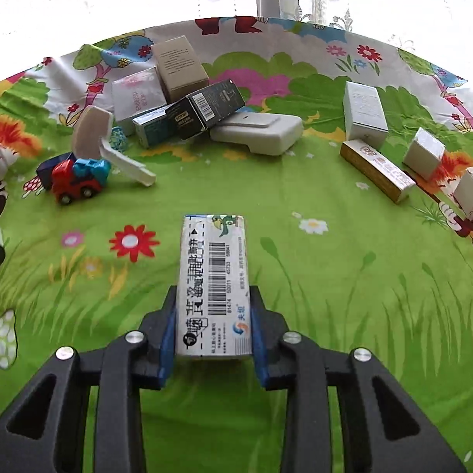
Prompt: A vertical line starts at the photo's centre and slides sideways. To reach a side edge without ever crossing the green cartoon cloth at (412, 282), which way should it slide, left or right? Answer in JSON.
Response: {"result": "left"}

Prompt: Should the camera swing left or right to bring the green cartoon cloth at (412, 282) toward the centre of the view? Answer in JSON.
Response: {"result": "right"}

